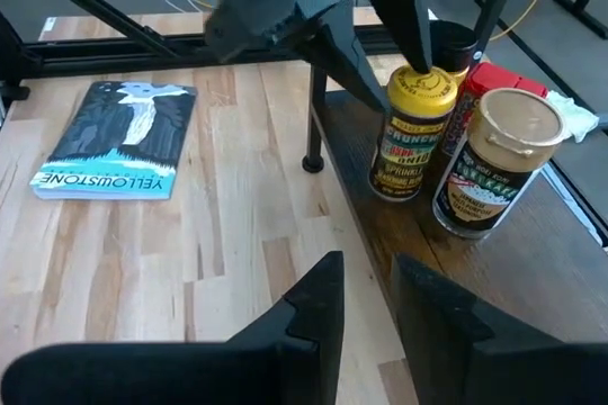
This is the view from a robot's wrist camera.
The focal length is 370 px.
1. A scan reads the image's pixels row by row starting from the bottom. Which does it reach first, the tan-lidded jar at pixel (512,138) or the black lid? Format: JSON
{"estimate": "the tan-lidded jar"}
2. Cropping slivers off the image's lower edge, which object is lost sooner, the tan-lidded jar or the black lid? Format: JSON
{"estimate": "the tan-lidded jar"}
